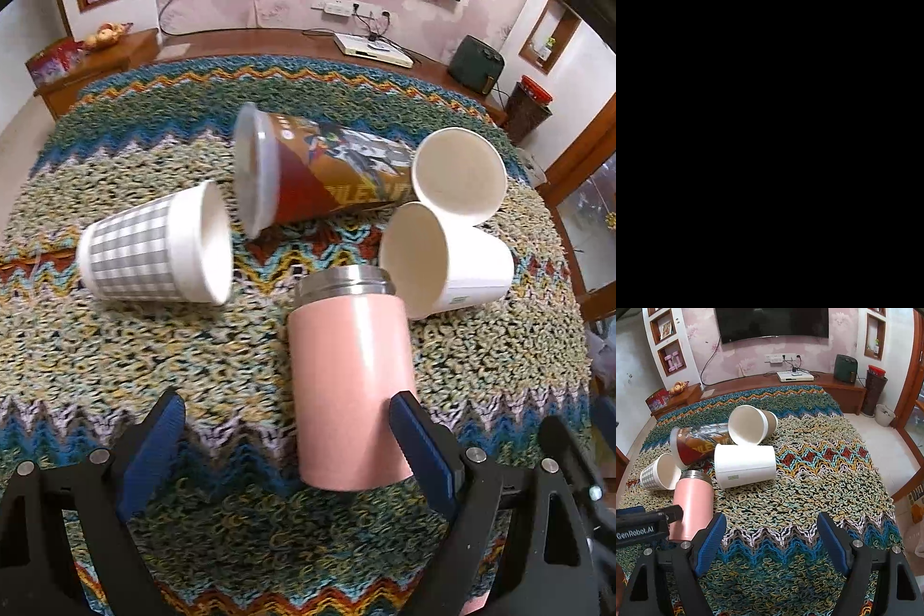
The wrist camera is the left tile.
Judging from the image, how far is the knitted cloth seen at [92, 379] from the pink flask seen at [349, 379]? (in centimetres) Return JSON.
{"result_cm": 16.5}
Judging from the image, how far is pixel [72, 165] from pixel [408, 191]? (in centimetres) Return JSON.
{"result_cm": 31.8}
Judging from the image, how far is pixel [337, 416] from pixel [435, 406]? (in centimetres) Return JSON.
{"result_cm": 10.3}
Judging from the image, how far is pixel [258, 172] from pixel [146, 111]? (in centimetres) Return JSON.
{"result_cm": 23.4}
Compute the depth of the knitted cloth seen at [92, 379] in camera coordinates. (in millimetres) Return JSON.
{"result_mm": 152}
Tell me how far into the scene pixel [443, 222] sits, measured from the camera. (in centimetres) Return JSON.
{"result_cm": 14.3}
